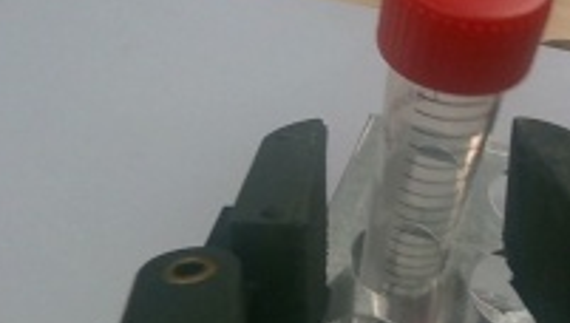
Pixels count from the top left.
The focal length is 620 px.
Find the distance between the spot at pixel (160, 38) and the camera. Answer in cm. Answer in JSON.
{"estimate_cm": 29.8}
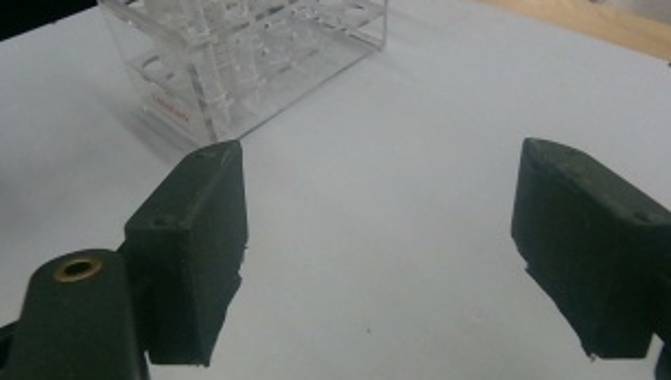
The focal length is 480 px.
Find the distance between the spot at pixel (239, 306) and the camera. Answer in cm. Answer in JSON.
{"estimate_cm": 20.6}
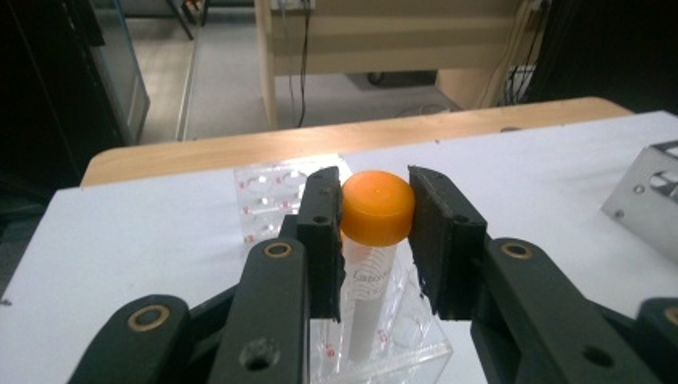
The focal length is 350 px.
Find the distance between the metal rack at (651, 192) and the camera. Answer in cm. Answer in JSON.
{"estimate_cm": 29.5}
